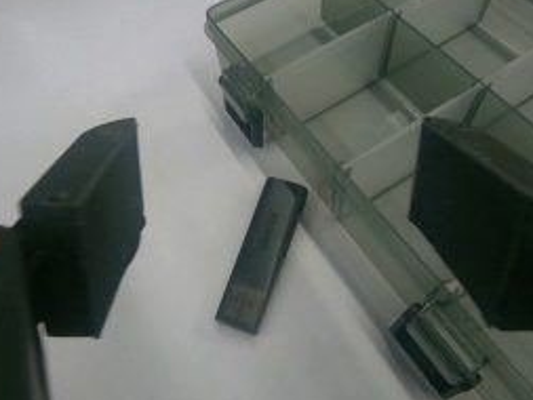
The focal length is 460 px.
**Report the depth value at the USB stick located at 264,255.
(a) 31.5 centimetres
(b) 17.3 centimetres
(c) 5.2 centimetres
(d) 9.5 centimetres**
b

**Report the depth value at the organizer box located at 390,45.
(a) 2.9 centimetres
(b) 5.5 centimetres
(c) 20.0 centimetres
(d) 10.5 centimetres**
c

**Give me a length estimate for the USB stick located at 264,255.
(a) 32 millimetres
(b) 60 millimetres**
b

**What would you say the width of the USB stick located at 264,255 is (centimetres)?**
1.7 centimetres

